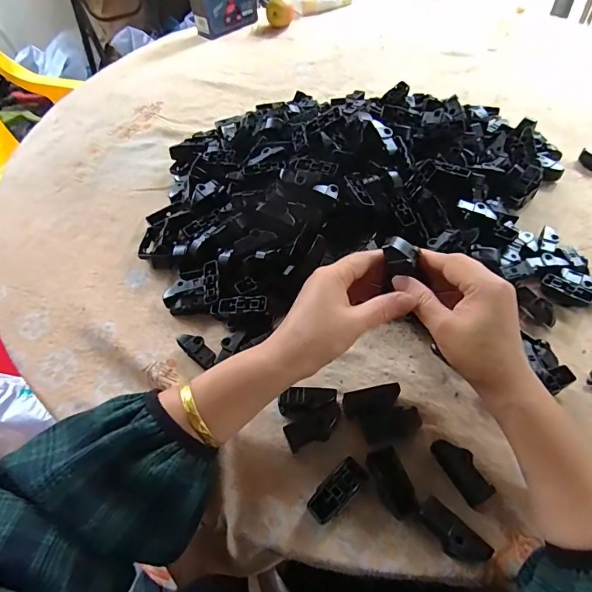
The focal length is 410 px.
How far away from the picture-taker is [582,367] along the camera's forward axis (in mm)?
367

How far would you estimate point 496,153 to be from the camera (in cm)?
50.6

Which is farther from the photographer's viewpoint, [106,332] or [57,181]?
[57,181]

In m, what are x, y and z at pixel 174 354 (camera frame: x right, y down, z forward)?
(-0.119, 0.057, 0.399)

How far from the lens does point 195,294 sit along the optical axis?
0.419 metres

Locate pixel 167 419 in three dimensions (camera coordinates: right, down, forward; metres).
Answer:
(-0.089, 0.086, 0.286)

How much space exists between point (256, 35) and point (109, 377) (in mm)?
856

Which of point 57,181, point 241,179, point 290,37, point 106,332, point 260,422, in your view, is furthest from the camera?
point 290,37

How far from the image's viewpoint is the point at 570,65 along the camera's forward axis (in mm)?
744

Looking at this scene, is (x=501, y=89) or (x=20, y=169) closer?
(x=20, y=169)

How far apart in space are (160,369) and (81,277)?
170mm

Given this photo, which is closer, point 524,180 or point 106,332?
point 106,332

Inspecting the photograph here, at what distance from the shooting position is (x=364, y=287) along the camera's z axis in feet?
1.102

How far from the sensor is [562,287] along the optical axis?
0.405 metres

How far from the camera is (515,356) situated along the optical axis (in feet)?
0.888

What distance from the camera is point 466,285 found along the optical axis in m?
0.290

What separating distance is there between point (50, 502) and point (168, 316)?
20.2 cm

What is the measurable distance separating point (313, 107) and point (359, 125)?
6.82 inches

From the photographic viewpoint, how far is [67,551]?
24.8cm

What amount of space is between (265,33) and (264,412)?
895 millimetres

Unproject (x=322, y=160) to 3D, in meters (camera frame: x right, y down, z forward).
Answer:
(0.029, -0.148, 0.439)

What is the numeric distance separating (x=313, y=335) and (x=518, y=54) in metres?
0.821

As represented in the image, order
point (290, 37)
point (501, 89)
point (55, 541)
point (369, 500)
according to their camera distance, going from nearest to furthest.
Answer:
point (55, 541) → point (369, 500) → point (501, 89) → point (290, 37)
